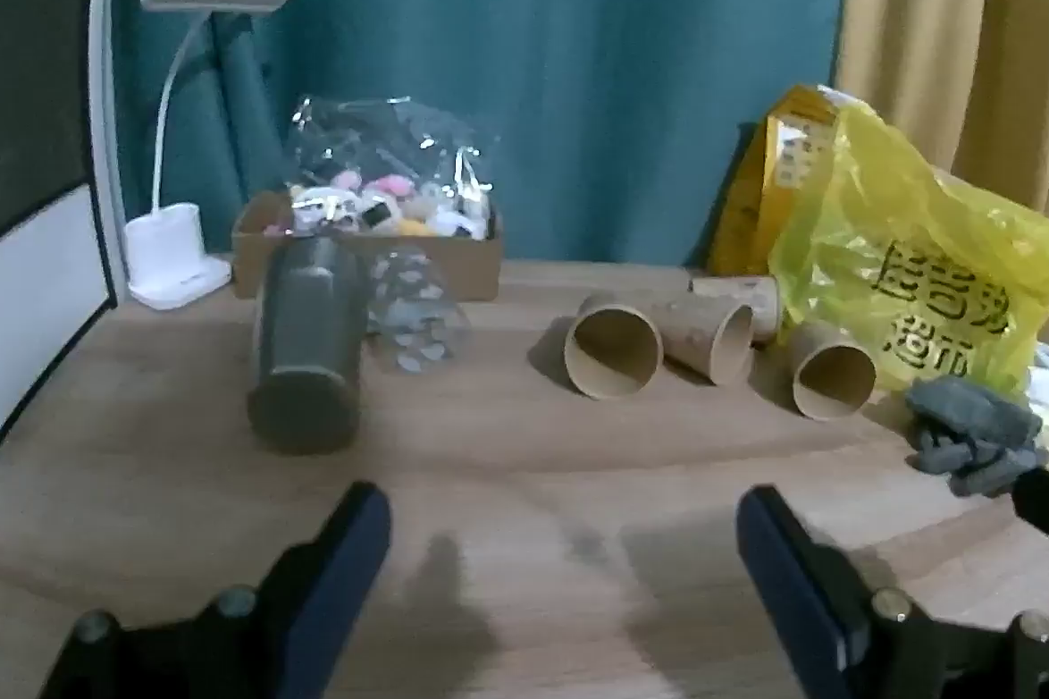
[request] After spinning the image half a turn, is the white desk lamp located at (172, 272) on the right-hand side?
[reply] yes
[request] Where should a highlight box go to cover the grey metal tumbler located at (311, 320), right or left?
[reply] left
